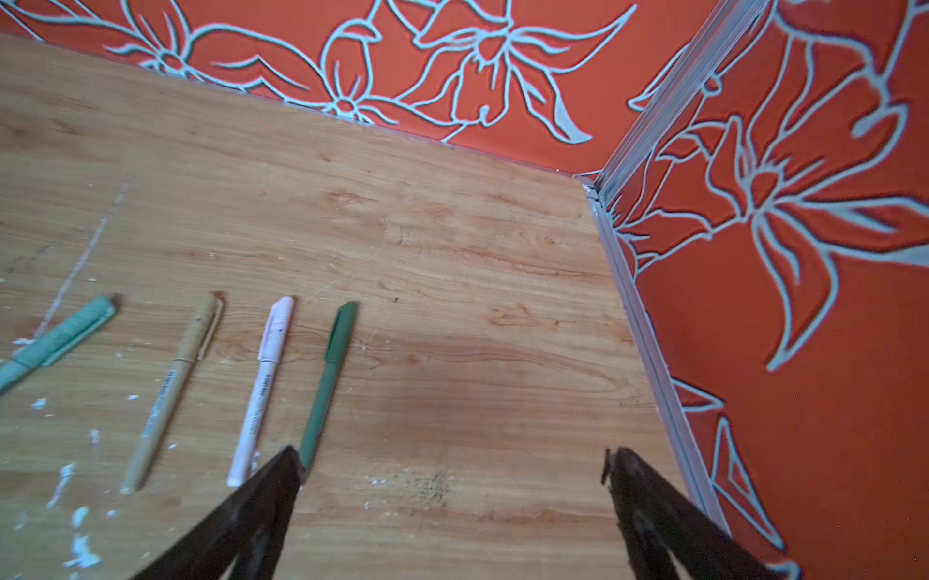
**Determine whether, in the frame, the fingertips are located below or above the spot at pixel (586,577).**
above

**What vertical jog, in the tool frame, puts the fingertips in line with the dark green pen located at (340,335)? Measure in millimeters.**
83 mm down

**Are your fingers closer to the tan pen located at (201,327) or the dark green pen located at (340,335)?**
the dark green pen

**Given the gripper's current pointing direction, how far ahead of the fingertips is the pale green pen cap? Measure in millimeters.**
150 mm

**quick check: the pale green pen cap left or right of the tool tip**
left

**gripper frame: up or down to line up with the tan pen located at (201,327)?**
down

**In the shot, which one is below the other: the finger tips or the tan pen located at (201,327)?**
the finger tips

